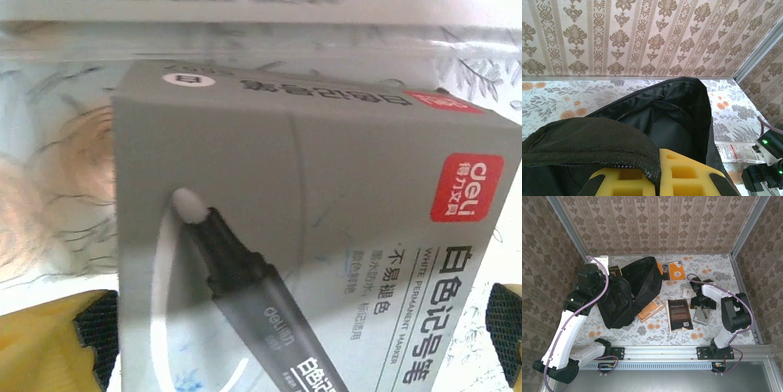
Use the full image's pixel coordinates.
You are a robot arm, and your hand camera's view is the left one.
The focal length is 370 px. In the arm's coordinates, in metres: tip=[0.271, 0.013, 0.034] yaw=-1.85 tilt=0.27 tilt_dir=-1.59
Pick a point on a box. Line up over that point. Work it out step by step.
Box: pixel (317, 211)
Spot straight below the gripper: (305, 304)
Gap right in the picture ≈ -0.001 m
Gap up in the picture ≈ 0.033 m
Picture right, in the arm's axes = (cos(yaw), sin(yaw)) = (cos(-1.85), sin(-1.85)) = (-0.276, -0.961)
Picture up, in the arm's axes = (-sin(yaw), cos(yaw)) = (0.961, -0.276)
Move = gap right * picture right + gap up * picture up = -0.001 * (-0.276, -0.961) + 0.033 * (0.961, -0.276) = (0.032, -0.008) m
Goal = tip + move = (0.271, 0.013) + (0.032, -0.008) = (0.303, 0.005) m
Length of the move = sqrt(0.032^2 + (-0.008)^2) = 0.033 m
Lined up before the move (within 0.02 m)? 0.033 >= 0.02, so no
